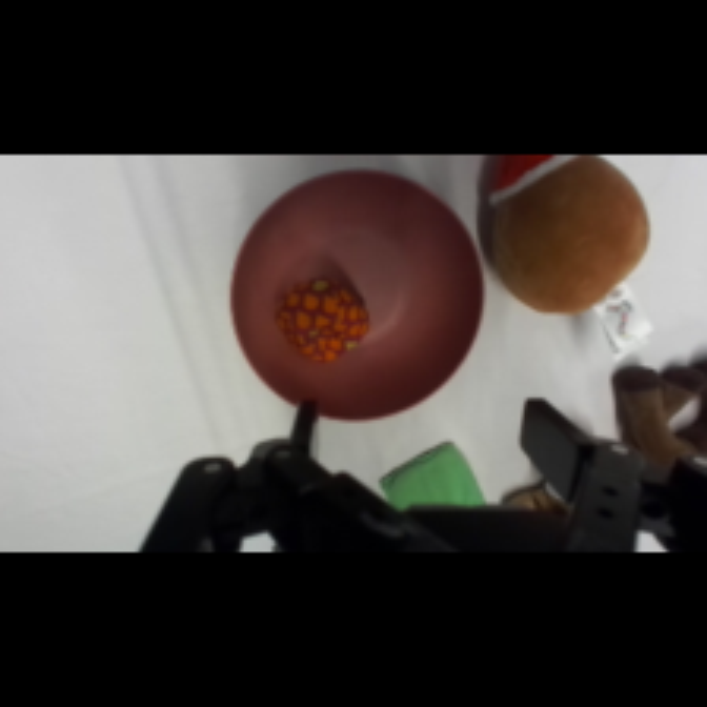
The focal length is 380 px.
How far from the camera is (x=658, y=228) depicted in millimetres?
307

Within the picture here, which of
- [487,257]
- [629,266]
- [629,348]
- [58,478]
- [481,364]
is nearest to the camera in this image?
[629,266]

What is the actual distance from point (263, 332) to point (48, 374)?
210mm

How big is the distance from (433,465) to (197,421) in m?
0.23

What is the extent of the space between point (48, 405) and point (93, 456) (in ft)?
0.20

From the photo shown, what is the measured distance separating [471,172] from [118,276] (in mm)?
294

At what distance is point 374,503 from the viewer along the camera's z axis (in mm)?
80

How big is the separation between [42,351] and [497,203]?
392 mm

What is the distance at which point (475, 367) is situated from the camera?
344 mm

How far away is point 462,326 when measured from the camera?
282 millimetres

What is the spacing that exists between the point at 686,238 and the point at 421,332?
0.23 m

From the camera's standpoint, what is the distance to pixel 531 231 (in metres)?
0.25

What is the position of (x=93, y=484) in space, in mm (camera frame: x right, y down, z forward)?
(-258, 125, 377)

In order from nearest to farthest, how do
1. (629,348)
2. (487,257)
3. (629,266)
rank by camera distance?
(629,266) < (629,348) < (487,257)

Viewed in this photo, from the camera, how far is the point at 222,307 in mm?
322

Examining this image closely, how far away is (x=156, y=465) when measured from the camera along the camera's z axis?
0.37m

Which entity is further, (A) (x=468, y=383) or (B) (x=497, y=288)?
(A) (x=468, y=383)

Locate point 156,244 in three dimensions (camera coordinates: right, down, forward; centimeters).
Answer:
(-15.9, -9.1, 30.5)

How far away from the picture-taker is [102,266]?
0.31 m

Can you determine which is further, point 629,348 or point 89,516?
point 89,516

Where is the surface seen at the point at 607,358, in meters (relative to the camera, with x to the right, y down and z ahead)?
(0.227, 0.000, 0.343)

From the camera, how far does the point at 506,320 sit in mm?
330

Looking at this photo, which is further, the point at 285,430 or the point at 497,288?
the point at 285,430
